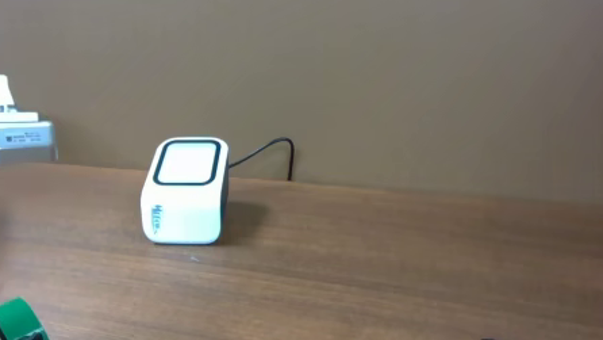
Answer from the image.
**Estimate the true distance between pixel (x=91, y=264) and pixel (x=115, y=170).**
10.8in

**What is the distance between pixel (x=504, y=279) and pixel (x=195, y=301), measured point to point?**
11.8in

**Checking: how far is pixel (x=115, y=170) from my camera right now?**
26.9in

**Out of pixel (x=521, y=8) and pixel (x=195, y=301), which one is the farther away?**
Pixel (x=521, y=8)

